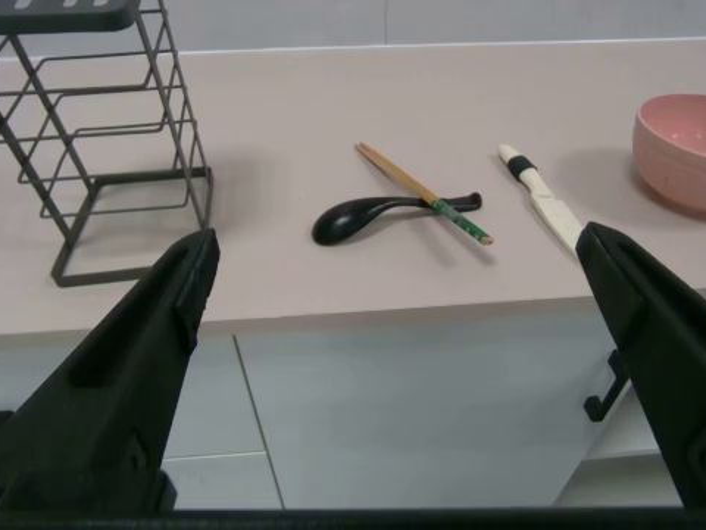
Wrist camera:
Operator: How far do you reckon the surface at (x=659, y=311) is from the surface at (x=618, y=433), in metres? Answer in JSON.
Robot: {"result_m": 0.695}
Operator: Is the distance from the camera to the surface at (x=618, y=433) smaller than the distance from the camera to the surface at (x=243, y=24)? Answer in JSON.
Robot: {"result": true}
Operator: Quick one: the surface at (x=302, y=331) nearer the lens than the surface at (x=659, y=311)? Answer in JSON.
Robot: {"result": false}
Operator: I'd like the distance from the camera to the surface at (x=172, y=178). Answer in metres. Answer in JSON.
Robot: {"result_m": 0.511}
Operator: In this picture, how far from the camera is the surface at (x=78, y=195), in metres? Answer in JSON.
Robot: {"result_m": 0.494}
Operator: i need the depth for the surface at (x=465, y=395)
Answer in metres. Answer in JSON.
Robot: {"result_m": 0.475}
